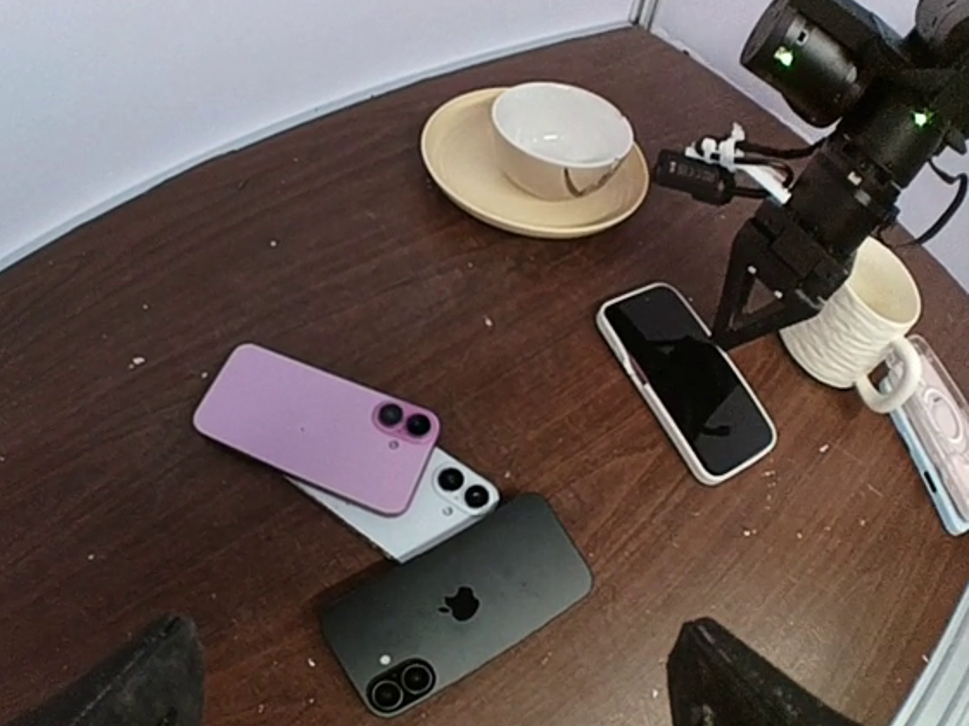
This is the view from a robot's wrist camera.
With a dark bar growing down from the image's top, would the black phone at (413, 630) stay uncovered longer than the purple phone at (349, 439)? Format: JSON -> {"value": "yes"}
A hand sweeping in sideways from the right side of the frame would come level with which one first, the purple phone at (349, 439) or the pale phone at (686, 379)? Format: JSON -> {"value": "the pale phone"}
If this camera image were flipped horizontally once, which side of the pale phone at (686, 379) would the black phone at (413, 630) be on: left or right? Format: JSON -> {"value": "right"}
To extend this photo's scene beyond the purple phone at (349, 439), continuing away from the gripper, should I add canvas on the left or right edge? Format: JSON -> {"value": "left"}
